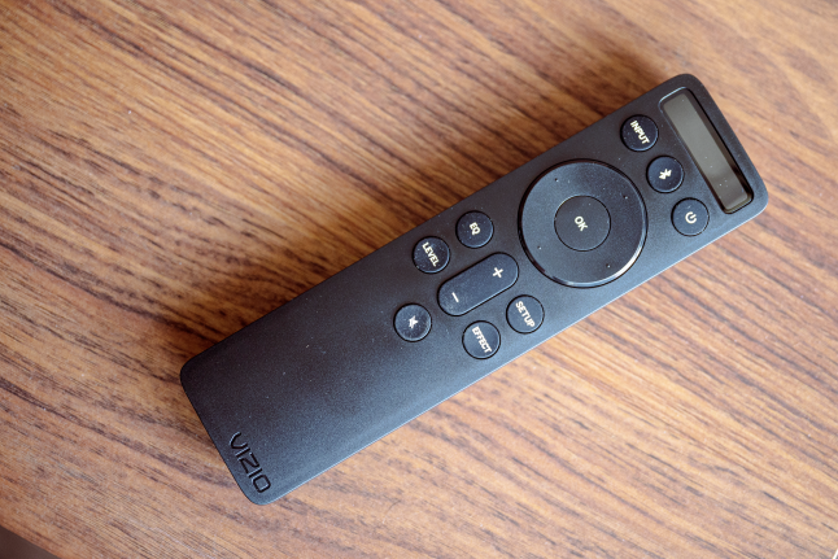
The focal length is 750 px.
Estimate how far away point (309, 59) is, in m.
0.20
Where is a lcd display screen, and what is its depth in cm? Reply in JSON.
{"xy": [707, 151], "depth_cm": 19.7}
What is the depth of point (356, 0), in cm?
20.6
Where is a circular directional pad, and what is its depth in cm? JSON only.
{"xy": [583, 223], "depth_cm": 19.7}
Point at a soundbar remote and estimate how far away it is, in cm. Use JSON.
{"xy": [471, 288], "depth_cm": 19.3}
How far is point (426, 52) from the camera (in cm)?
20.8
